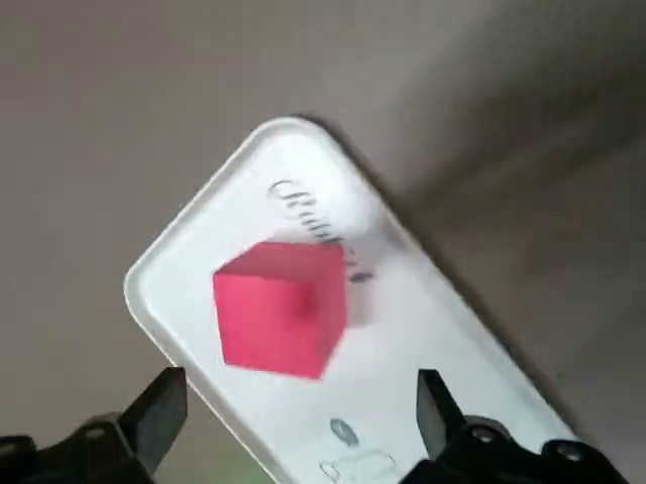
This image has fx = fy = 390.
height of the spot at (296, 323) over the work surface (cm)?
5.9 cm
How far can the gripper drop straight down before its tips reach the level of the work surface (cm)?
10.6 cm
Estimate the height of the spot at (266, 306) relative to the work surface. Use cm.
5.9 cm
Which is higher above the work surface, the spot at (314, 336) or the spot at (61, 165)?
the spot at (314, 336)
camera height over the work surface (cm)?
22.8 cm
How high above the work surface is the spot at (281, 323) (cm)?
5.9 cm
